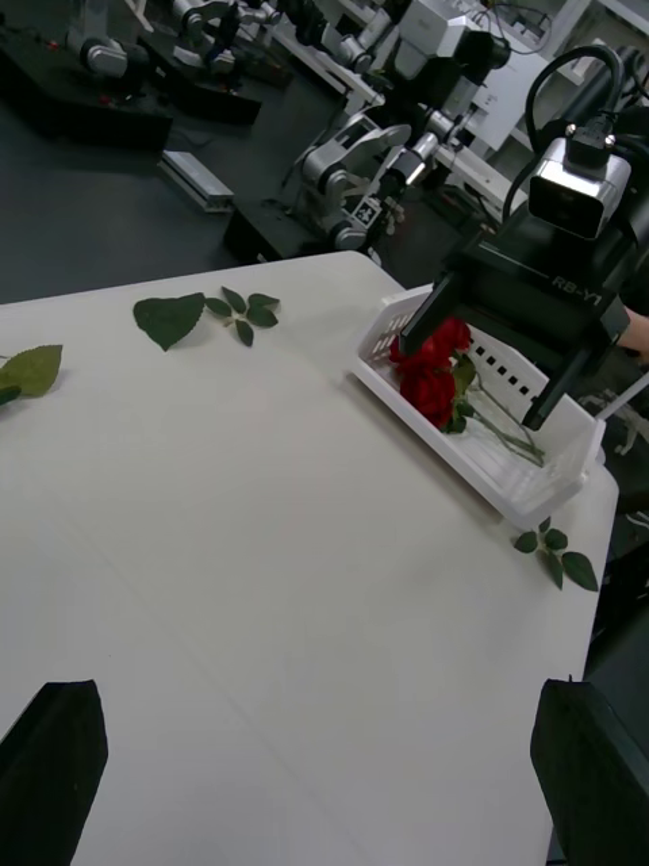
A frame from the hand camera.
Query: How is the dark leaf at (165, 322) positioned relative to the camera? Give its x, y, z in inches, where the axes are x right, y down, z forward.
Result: (-7.5, -5.3, 25.4)
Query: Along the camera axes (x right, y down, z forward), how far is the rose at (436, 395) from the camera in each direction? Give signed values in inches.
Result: (6.4, -2.1, 29.8)
